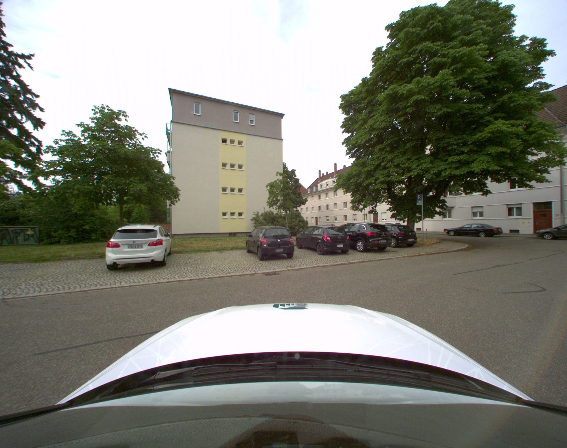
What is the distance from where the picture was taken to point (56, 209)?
49.6 ft

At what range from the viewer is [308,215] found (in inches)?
2510

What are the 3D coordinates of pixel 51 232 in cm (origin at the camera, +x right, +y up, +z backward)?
(-1692, -67, -1518)

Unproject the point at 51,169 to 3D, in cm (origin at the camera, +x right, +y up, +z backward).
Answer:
(-1099, 245, -986)

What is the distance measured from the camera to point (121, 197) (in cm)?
1190

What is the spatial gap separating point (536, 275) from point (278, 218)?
1957 cm

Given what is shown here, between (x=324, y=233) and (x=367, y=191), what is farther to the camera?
(x=367, y=191)

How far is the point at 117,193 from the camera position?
12.2 metres

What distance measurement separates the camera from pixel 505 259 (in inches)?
345

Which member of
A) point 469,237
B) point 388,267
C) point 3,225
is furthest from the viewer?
point 469,237

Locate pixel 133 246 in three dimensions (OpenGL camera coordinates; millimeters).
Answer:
(-5325, -804, -7337)

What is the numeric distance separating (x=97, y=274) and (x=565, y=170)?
3558 centimetres

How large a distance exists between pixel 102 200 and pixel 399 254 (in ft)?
51.8

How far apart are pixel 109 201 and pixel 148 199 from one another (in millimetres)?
1927

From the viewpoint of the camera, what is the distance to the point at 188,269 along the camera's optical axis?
303 inches

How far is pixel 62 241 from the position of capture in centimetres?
1531

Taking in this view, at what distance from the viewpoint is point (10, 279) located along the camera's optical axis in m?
6.35

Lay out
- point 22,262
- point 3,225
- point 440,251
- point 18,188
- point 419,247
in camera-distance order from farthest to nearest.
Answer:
1. point 18,188
2. point 3,225
3. point 419,247
4. point 440,251
5. point 22,262

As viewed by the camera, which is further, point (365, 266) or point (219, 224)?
point (219, 224)

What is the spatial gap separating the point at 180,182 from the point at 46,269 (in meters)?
15.6

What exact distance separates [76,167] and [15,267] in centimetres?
510

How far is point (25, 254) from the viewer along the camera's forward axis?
10.6 metres

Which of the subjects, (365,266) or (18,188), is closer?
(365,266)
